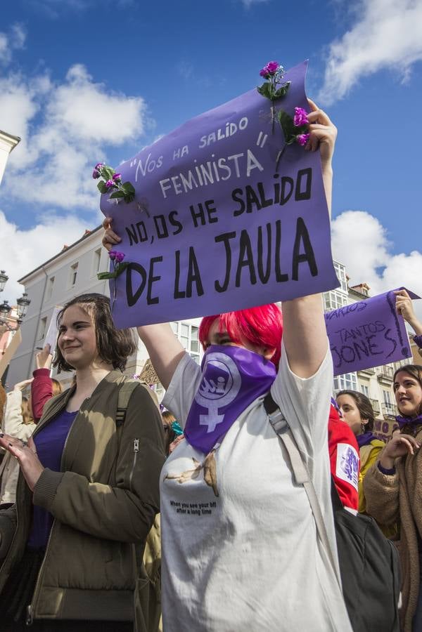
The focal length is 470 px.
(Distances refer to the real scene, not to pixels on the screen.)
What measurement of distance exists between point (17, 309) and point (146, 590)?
12.3m

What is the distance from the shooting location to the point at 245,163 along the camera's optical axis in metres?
1.85

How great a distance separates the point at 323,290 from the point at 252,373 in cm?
38

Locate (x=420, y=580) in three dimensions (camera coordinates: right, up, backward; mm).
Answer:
(1170, -1476, -2602)

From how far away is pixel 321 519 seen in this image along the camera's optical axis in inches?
54.0

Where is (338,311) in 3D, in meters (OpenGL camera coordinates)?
(1.20, 0.04, -4.38)

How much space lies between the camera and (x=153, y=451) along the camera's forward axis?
204 centimetres

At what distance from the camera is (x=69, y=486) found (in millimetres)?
1915

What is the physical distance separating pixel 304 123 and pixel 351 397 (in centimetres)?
314

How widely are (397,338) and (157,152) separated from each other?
8.73ft

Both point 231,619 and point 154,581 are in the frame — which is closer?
point 231,619

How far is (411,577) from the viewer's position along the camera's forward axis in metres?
2.63

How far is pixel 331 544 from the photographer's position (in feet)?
4.48

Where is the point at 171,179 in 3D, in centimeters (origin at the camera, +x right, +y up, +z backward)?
(-18, 61, -209)

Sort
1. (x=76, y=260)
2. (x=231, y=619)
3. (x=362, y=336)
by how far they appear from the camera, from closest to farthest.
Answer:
(x=231, y=619) → (x=362, y=336) → (x=76, y=260)

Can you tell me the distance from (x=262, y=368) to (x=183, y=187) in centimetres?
90

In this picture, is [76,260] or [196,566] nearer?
[196,566]

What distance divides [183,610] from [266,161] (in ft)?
5.03

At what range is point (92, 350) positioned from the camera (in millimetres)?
2514

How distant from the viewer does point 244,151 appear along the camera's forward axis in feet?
6.08

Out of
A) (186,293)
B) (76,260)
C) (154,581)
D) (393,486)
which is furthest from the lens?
(76,260)

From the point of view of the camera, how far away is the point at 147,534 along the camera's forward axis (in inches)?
77.4
